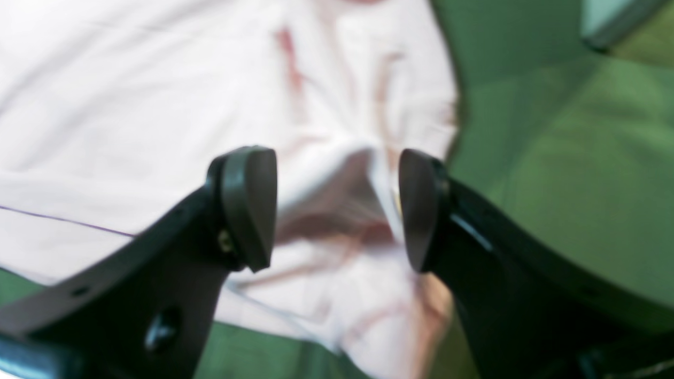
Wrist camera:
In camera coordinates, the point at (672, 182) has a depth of 21.9 centimetres.
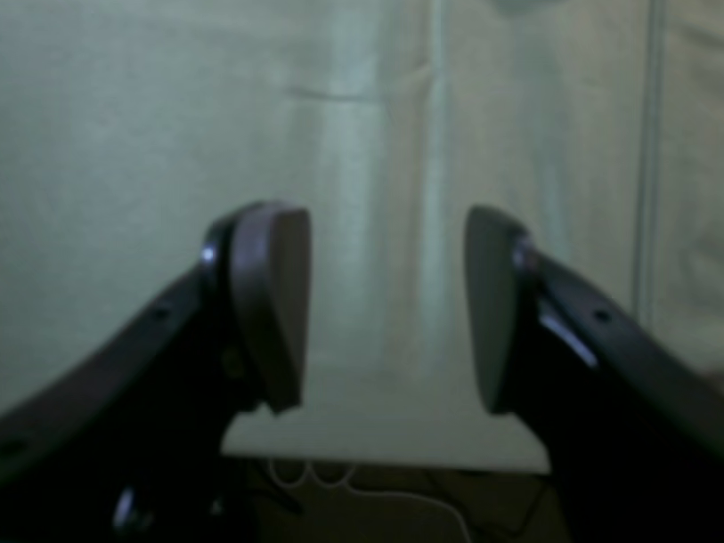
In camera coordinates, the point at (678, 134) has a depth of 26.9 centimetres.
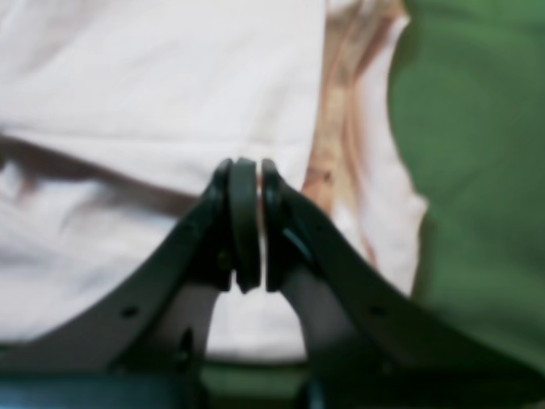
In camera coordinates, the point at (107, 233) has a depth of 16.3 centimetres.
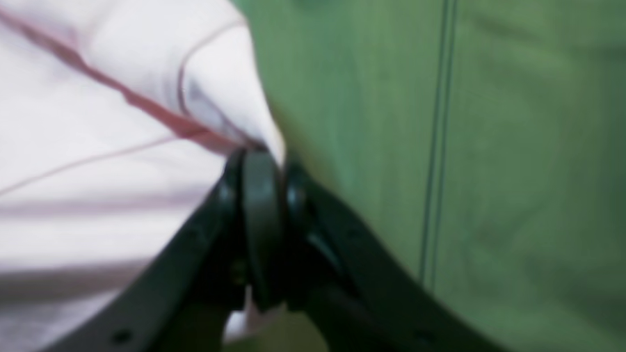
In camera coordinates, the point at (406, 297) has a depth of 6.7 centimetres.
